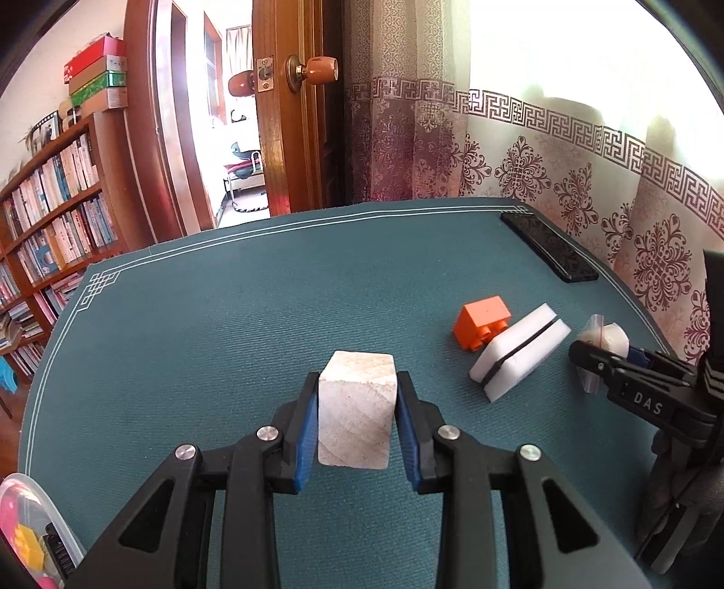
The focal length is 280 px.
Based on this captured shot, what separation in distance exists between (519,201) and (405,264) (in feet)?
1.116

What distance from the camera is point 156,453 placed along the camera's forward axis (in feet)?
0.429

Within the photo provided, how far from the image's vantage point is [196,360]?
18.9 centimetres

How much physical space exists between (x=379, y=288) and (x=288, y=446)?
193mm

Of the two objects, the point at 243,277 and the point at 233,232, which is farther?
the point at 233,232

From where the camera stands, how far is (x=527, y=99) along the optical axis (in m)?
0.316

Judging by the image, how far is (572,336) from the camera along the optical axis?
7.82 inches

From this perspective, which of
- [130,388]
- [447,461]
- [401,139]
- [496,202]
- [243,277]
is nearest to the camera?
[447,461]

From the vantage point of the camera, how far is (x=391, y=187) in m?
0.562

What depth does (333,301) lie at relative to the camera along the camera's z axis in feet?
0.781

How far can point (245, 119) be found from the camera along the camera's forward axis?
126.55 inches

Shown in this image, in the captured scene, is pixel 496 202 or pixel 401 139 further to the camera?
pixel 401 139

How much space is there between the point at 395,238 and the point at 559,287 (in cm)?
20.4

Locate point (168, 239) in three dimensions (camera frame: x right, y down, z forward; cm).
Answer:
(-83.4, -30.9, 99.5)

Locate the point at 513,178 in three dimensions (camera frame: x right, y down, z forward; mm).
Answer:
(299, -249, 423)

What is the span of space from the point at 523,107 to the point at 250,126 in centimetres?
395.0

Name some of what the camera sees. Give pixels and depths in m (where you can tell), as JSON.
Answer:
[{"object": "bookshelf", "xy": [50, 227]}, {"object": "pale wooden block", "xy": [355, 408], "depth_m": 0.099}, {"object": "clear container", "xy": [32, 521]}, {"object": "white sponge", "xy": [521, 354], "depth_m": 0.136}, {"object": "teal mat", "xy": [217, 308], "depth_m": 0.231}, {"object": "orange toy brick", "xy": [482, 320], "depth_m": 0.170}]

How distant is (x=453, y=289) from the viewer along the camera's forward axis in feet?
0.814
